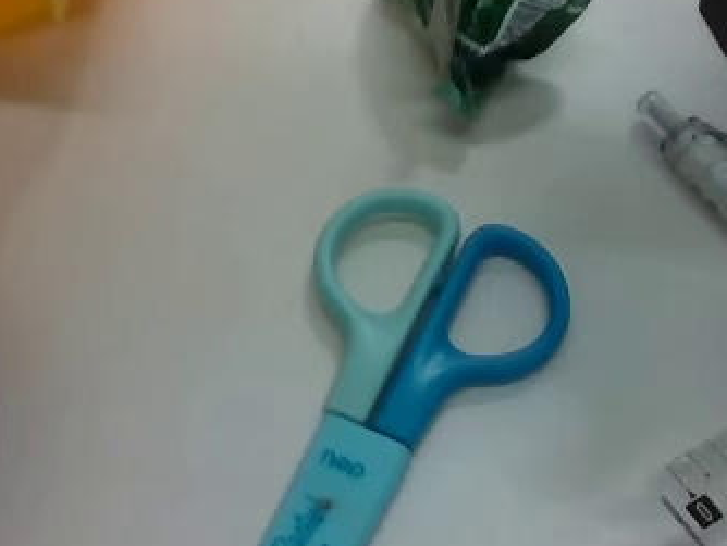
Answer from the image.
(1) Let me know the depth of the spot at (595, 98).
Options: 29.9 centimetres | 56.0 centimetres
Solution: 29.9 centimetres
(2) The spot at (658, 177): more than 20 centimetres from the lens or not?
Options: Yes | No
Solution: Yes
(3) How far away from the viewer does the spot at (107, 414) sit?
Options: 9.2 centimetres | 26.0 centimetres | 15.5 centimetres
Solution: 26.0 centimetres
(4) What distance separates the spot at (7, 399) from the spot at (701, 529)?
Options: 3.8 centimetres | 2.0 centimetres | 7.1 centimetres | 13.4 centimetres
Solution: 13.4 centimetres
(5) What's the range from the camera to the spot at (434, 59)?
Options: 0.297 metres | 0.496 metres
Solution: 0.297 metres
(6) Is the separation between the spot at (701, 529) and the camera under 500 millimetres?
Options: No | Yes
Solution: Yes
